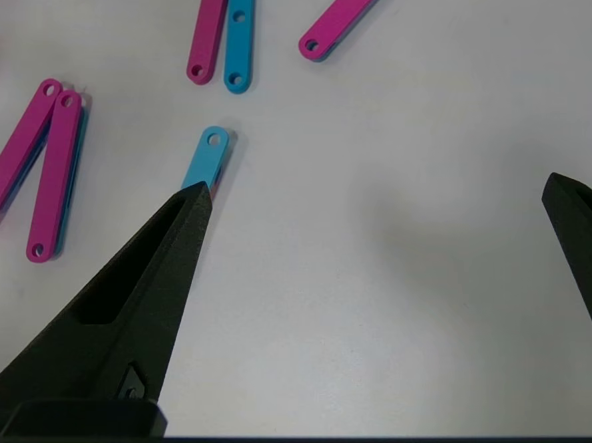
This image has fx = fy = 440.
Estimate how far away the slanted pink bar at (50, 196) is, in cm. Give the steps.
True size: about 12.9 cm
Edge pixels: (38, 262), (72, 90)
Size in pixels = sqrt((72 - 38)^2 + (262 - 90)^2) = 175 px
Distance = focal length * true size / size in pixels = 440 * 12.9 / 175 = 32.4 cm
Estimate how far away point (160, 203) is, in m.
0.307
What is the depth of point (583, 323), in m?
0.251
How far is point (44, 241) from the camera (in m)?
0.303
